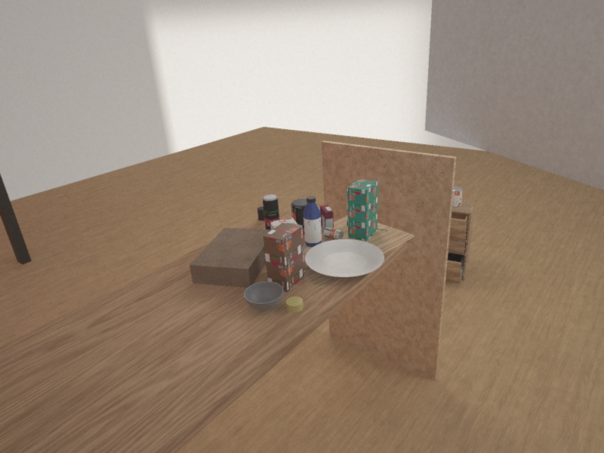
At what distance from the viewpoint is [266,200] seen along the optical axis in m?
1.499

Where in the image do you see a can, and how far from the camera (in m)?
(270, 209), 1.509 m

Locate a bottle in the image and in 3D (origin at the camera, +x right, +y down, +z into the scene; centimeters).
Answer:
(312, 223), at (3.3, -1.1, 140.8)

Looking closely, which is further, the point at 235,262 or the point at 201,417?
the point at 235,262

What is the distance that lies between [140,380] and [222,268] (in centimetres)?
38.6

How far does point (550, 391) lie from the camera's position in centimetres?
193.5

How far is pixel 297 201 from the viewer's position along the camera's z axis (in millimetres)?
1531

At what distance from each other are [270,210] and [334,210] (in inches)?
23.07

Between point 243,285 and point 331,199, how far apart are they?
88.8 cm

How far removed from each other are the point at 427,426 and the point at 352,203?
1035 mm

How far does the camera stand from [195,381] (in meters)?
0.918

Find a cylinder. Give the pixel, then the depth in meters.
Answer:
(294, 304), 1.117 meters

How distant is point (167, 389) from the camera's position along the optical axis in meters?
0.903

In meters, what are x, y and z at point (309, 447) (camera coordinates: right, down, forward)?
(0.029, 0.881, 1.751)

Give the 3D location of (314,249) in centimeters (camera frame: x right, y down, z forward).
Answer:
(3.9, 7.3, 138.3)

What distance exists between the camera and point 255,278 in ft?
4.186

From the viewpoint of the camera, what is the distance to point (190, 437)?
819mm

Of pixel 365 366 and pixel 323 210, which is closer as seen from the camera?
pixel 323 210

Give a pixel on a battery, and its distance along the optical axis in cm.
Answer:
(333, 233), 147.3 cm

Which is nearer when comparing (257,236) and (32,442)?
(32,442)

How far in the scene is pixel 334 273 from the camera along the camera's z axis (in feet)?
4.168
